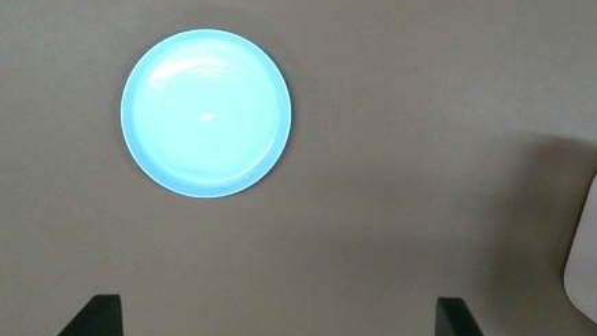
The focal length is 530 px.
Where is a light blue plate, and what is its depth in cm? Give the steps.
Location: (205, 100)
Edges: (121, 113), (290, 113)
Span in pixels = 290 - 121 = 169 px
Physical span ≈ 18.4 cm
Distance from the camera = focal length · physical span / span in pixels = 530 · 18.4 / 169 = 57.7 cm
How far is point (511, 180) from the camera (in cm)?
63.9
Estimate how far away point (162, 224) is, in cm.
60.1
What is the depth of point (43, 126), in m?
0.585
